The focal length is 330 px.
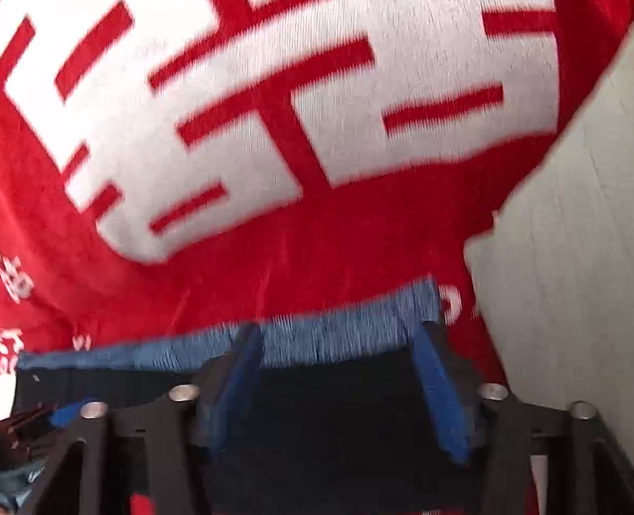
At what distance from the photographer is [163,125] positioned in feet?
0.548

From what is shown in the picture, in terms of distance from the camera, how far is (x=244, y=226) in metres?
0.235

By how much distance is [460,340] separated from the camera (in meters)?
0.205

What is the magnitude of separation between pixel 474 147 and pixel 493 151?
14 millimetres

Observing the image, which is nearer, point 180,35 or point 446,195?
point 180,35

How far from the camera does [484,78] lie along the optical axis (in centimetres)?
14.5

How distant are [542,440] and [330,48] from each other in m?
0.179

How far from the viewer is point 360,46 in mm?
137

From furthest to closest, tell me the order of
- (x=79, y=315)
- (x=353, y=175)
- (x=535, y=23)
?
1. (x=79, y=315)
2. (x=353, y=175)
3. (x=535, y=23)

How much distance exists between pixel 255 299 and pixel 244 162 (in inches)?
5.84

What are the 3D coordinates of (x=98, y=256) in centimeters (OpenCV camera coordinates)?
(-20.4, 0.1, 25.5)

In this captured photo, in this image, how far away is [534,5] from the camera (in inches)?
4.06

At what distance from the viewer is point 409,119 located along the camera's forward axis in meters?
0.169

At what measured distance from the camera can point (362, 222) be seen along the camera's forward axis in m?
0.229

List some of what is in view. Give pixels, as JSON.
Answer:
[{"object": "pants", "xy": [335, 415]}]

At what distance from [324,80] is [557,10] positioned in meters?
0.143

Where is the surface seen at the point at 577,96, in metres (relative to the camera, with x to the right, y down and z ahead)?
(0.166, -0.103, 0.140)

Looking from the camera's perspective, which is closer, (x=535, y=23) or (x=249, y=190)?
(x=535, y=23)
